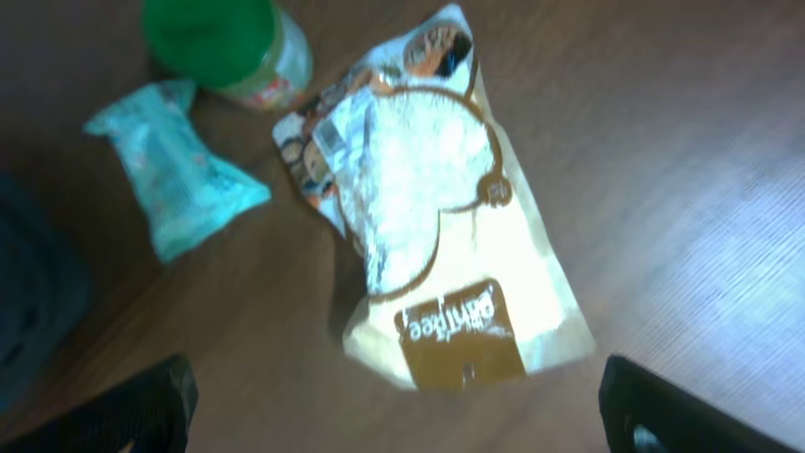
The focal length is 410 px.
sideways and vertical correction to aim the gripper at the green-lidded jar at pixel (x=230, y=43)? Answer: Left: 3.6 inches / up: 2.7 inches.
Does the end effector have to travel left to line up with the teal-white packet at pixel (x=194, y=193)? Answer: Yes.
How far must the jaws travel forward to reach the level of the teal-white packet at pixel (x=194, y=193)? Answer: 7.1 inches.
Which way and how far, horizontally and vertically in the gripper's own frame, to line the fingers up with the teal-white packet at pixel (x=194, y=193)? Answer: Left: 5.3 inches / down: 0.8 inches.
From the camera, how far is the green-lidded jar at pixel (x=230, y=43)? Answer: 8.5 inches.
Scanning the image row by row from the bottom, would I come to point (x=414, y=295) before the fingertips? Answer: No.
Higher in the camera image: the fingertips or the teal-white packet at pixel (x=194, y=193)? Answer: The teal-white packet at pixel (x=194, y=193).
